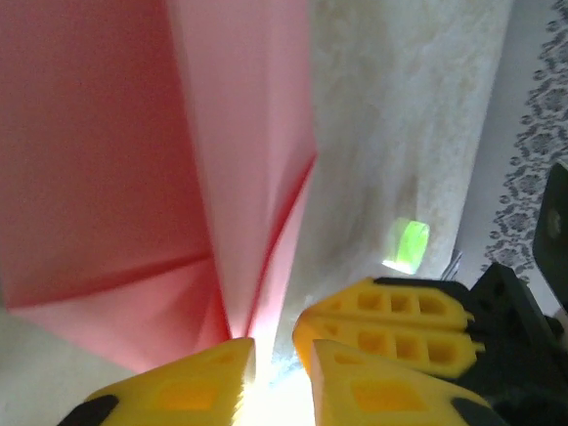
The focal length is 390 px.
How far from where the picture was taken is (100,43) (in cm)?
8.5

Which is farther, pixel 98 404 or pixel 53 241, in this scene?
pixel 53 241

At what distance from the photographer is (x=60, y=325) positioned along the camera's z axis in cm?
9.4

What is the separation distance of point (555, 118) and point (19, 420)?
2.078 feet

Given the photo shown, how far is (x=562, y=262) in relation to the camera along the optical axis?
0.427 feet

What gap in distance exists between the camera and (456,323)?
0.458 feet

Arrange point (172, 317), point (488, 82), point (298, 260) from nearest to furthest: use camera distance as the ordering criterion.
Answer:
point (172, 317)
point (298, 260)
point (488, 82)

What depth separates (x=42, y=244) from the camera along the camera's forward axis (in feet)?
0.281

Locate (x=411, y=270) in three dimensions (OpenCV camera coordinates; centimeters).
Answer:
(11.1, 5.0, 33.5)

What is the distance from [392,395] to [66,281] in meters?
0.078

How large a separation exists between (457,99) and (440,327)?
11.08 inches

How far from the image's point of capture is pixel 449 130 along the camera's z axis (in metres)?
0.364

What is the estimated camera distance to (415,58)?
0.244 meters

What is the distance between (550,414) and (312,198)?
11.8cm

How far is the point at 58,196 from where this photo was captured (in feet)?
0.282

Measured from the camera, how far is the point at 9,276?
0.082m

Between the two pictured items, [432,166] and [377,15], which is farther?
[432,166]

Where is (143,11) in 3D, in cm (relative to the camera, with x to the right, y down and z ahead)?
(-3.4, -4.8, 9.1)

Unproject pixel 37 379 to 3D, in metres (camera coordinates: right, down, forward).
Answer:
(-0.061, 0.041, 0.093)

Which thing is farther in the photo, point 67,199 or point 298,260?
point 298,260

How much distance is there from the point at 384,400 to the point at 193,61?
0.096 meters

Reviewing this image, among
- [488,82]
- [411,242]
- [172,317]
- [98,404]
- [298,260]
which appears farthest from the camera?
[488,82]

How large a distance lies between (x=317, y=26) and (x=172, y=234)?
0.320 feet
